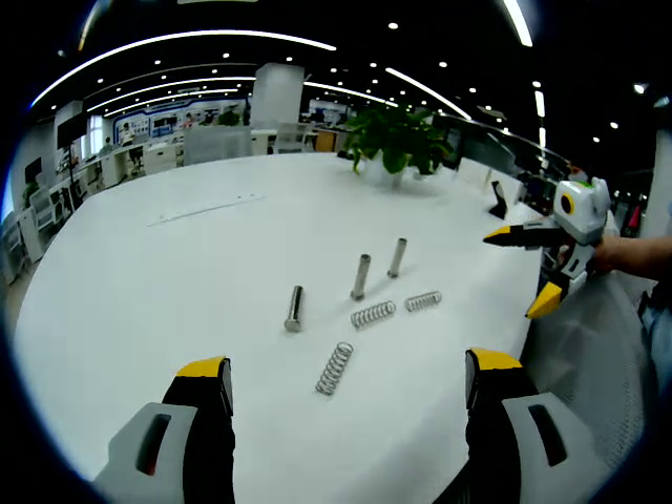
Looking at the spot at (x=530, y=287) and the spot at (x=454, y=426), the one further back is the spot at (x=530, y=287).
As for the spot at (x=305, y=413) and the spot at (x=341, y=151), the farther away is the spot at (x=341, y=151).
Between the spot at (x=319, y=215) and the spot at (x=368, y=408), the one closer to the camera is the spot at (x=368, y=408).
